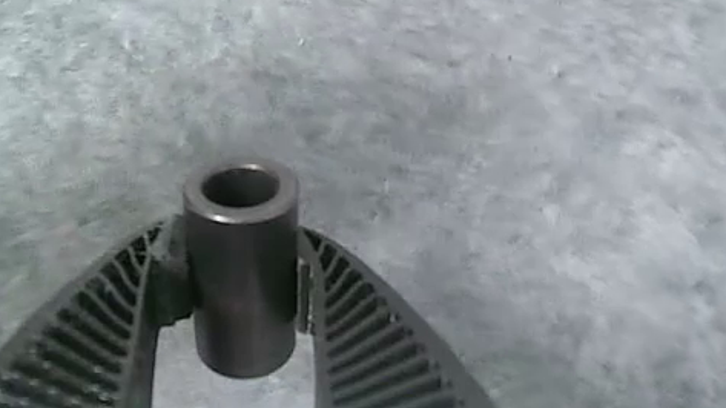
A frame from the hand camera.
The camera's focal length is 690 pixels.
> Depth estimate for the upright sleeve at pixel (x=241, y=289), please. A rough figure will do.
0.12 m
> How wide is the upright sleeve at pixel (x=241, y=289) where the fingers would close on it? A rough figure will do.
0.03 m
